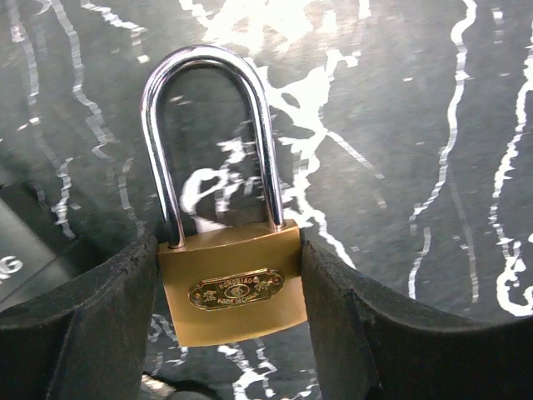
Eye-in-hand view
To bring the black padlock at (2, 257) to the horizontal middle of the image, push it to the right.
Of the brass padlock at (230, 267) and the silver shackle at (198, 56), the object located closer to the end-effector's fingertips is the brass padlock.
Vertical direction in the photo, the black padlock at (2, 257) to the silver shackle at (198, 56): up.
